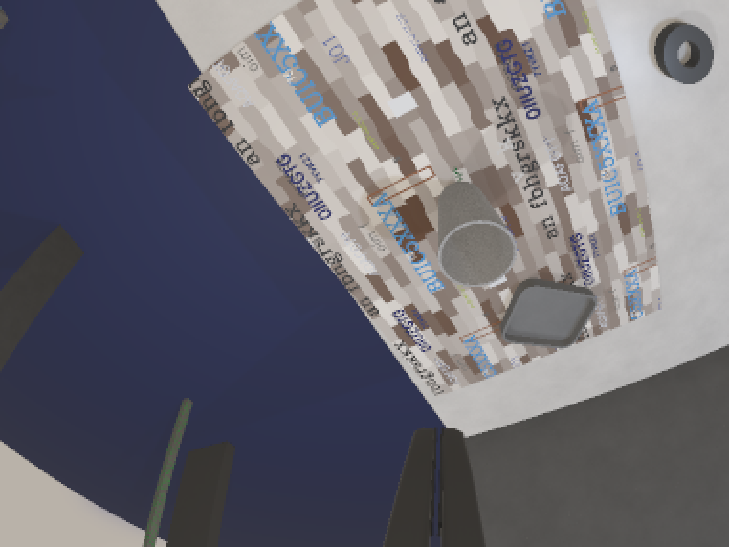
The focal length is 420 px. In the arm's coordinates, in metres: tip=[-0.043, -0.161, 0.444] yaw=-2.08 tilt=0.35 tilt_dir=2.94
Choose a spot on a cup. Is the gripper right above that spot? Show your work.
Cup: pixel (475, 243)
Spot straight below the gripper: (402, 105)
Gap right in the picture ≈ 0.071 m
Gap up in the picture ≈ -0.144 m
Picture right, in the arm's axes = (cos(yaw), sin(yaw)) = (cos(-2.08), sin(-2.08)) = (-0.487, -0.873)
Picture up, in the arm's axes = (-sin(yaw), cos(yaw)) = (0.873, -0.487)
Move = gap right * picture right + gap up * picture up = 0.071 * (-0.487, -0.873) + (-0.144) * (0.873, -0.487) = (-0.160, 0.008) m
New position = tip + move = (-0.043, -0.161) + (-0.160, 0.008) = (-0.203, -0.153) m
Distance to move = sqrt((-0.160)^2 + 0.008^2) = 0.160 m
Lined up (within 0.02 m)? 0.160 >= 0.02, so no
